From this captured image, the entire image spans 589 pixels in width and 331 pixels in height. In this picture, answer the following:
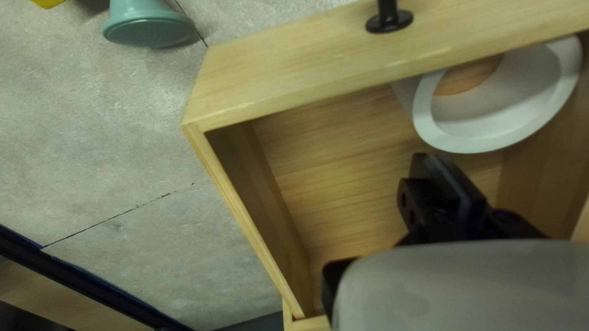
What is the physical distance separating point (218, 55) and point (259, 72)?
0.116ft

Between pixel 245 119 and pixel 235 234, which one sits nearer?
pixel 245 119

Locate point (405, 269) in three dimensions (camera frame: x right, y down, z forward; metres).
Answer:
(0.025, 0.023, 0.075)

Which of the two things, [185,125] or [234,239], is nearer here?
[185,125]

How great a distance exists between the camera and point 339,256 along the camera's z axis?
10.49 inches

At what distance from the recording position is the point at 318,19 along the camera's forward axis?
149 mm

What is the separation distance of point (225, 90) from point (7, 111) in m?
0.252

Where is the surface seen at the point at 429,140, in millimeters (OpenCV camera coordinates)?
(60, -11, 151)

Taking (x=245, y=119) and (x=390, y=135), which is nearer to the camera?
(x=245, y=119)

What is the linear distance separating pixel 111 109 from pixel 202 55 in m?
0.092

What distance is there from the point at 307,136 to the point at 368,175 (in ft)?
0.171

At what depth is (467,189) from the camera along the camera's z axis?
12.4cm

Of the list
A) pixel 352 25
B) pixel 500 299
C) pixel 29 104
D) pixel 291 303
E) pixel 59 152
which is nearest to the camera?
pixel 500 299

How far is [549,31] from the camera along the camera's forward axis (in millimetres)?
97

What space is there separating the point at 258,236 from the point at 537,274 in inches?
4.15

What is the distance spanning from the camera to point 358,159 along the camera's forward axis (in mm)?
207

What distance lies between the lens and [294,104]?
109mm

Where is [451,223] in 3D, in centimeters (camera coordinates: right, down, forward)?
(5.2, 1.9, 11.2)

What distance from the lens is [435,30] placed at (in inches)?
4.35

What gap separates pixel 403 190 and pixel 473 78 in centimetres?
7.7

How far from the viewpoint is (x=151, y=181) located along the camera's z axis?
1.087 feet

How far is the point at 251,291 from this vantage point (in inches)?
19.63

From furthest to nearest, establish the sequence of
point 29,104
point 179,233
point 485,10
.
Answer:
point 179,233 → point 29,104 → point 485,10
